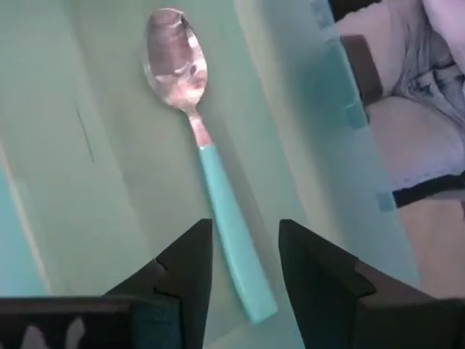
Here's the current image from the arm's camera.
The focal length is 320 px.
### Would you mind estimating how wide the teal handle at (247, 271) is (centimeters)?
1.7 cm

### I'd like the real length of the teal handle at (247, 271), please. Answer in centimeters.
10.5 cm

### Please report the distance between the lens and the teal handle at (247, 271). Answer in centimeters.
17.9 cm

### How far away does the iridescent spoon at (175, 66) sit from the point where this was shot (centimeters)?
17.7 cm

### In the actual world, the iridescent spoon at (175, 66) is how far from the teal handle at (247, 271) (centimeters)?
12.4 cm

